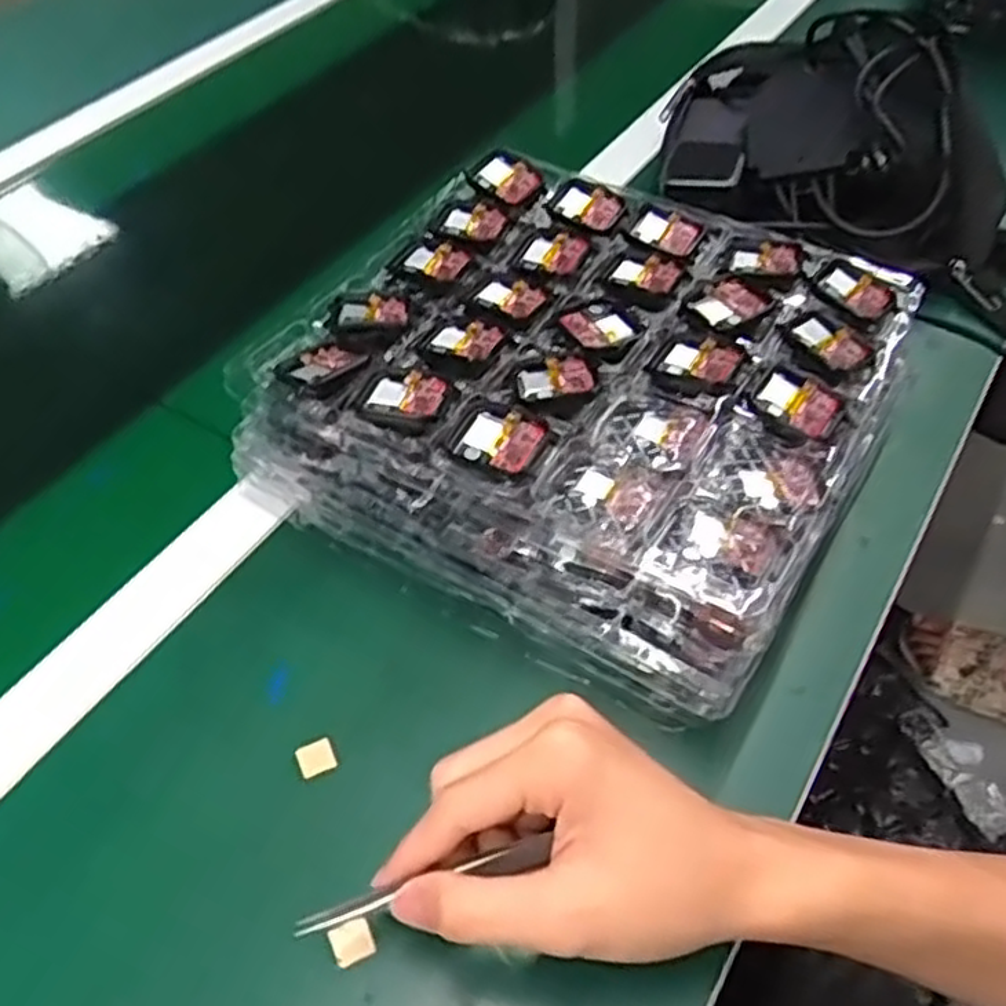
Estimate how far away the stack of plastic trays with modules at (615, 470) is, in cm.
48.3
